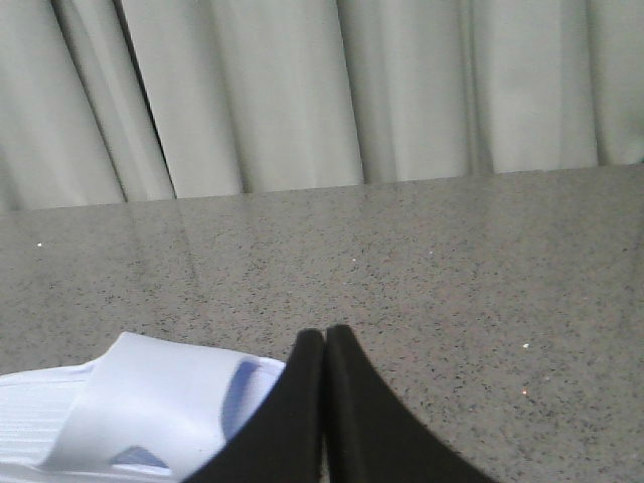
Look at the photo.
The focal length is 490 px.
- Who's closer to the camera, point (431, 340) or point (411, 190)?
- point (431, 340)
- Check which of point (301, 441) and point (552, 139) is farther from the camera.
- point (552, 139)
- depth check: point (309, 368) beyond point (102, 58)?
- nope
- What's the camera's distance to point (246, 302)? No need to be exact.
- 428 millimeters
